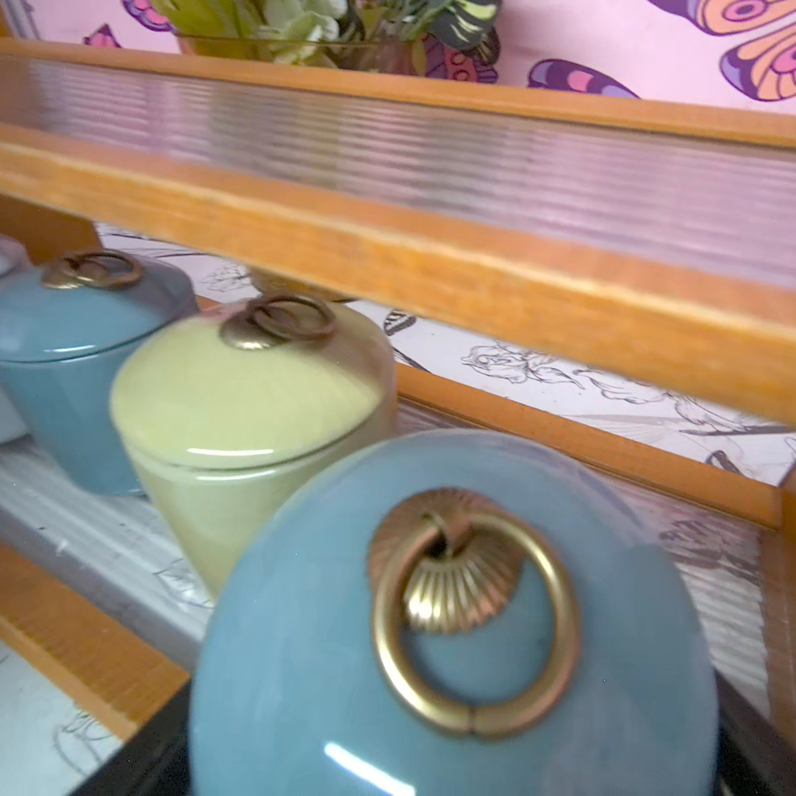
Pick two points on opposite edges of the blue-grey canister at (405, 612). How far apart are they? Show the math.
Physical size: about 7.8 cm
Opposite edges: (213, 612), (696, 612)
Apparent size = 696 - 213 = 483 px
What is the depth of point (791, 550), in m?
0.18
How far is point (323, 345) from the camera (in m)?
0.13
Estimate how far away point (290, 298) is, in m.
0.14
